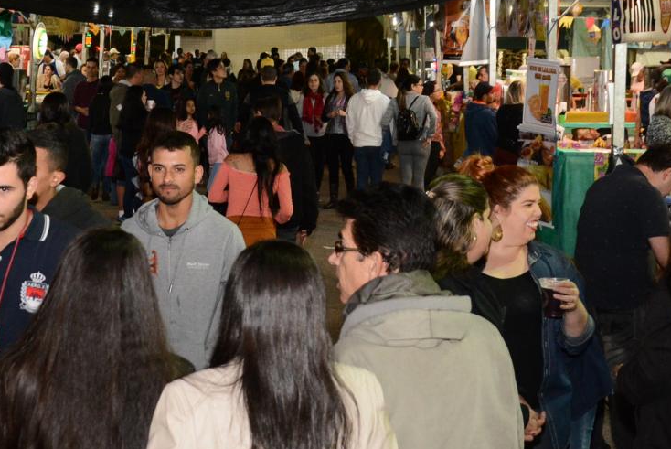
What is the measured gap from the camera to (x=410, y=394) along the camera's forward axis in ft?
10.0

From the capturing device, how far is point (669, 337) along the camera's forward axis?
3920 mm

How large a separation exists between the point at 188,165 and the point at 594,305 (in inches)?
101

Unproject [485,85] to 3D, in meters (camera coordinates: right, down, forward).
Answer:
(1.99, -1.85, 15.14)

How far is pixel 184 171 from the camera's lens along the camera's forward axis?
4.98 metres

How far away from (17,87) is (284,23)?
56.9ft

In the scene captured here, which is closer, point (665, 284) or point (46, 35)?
point (665, 284)

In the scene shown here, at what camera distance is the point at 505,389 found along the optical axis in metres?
3.21

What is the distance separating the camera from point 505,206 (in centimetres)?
453

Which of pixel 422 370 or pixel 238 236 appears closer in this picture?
pixel 422 370

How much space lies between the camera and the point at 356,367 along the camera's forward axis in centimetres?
293

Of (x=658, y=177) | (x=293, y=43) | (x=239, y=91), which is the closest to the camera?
(x=658, y=177)

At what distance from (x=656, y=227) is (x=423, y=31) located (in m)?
20.7

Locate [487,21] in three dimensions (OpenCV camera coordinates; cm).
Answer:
(183, -245, 1375)

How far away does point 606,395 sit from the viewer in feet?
16.3

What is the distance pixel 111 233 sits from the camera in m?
2.85

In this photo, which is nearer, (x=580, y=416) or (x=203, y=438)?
(x=203, y=438)

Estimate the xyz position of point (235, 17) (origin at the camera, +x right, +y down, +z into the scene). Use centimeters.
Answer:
(-61, -127, 689)

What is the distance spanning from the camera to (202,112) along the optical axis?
16754 millimetres

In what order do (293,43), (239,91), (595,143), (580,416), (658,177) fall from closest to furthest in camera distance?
(580,416), (658,177), (595,143), (239,91), (293,43)

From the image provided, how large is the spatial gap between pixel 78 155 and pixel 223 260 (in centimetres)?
764

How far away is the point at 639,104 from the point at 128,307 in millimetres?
16268

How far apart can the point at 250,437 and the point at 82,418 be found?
430 millimetres
